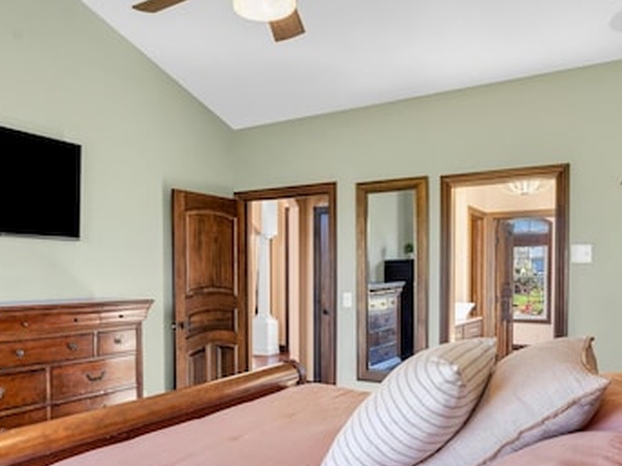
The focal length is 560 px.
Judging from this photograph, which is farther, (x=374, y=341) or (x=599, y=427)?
(x=374, y=341)

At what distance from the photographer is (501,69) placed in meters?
4.11

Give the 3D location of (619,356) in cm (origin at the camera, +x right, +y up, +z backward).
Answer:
(201, -82, -381)

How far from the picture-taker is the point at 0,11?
3375 mm

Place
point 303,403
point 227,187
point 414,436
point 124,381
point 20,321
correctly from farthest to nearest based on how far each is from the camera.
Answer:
point 227,187 → point 124,381 → point 20,321 → point 303,403 → point 414,436

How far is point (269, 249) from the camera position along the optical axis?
26.5 feet

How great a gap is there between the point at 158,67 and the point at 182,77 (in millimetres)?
212

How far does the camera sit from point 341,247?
15.9 ft

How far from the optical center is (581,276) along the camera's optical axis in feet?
12.9

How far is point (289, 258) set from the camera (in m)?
8.09

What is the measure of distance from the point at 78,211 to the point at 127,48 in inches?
53.6

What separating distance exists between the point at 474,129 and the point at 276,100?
162cm

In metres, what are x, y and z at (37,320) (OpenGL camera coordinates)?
(-1.49, -0.47, -2.87)

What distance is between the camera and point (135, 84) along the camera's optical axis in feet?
14.2

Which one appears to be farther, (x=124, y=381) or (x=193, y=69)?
(x=193, y=69)

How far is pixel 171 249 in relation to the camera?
15.1 ft

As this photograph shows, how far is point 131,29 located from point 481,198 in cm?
489

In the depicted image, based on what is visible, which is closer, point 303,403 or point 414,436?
point 414,436

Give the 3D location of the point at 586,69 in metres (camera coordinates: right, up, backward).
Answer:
(1.82, 1.08, -4.00)

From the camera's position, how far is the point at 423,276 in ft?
14.6

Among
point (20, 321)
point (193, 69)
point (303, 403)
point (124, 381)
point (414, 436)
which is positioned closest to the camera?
point (414, 436)

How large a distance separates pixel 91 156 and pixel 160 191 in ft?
2.34

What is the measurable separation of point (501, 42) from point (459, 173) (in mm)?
957
